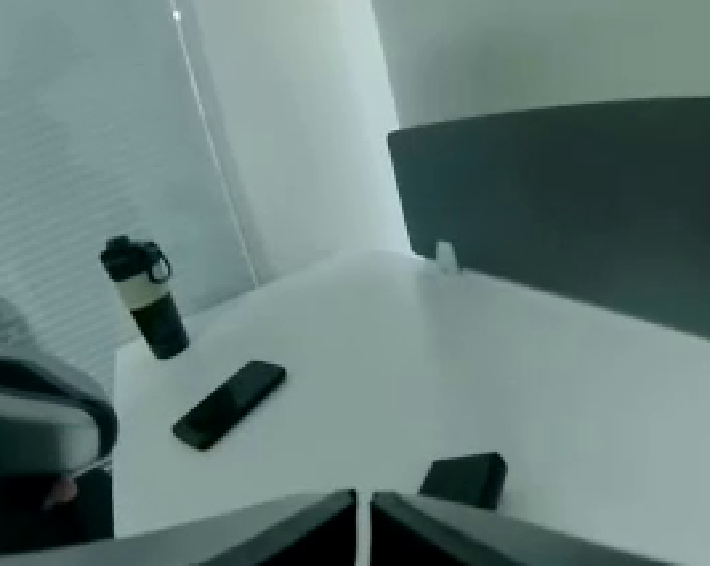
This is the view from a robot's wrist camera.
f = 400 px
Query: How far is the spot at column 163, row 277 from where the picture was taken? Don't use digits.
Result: Six hundred twelve millimetres.
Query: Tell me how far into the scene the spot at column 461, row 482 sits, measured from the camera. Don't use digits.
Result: Two hundred sixty-seven millimetres.
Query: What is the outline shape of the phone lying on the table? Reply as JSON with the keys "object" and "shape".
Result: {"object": "phone", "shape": "rectangle with rounded corners"}
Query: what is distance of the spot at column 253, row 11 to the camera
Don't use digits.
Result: Seven hundred forty-six millimetres.
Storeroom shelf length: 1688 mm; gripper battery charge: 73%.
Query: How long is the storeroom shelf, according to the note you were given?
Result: 1688 mm
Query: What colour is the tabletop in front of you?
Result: White
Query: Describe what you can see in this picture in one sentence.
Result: A white table holds a bottle with a loop on its lid, a dark phone and a small black box, with a dark divider panel along the table's edge and a window blind to the left.
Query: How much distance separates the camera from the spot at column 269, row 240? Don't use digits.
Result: Eight hundred eighty millimetres.
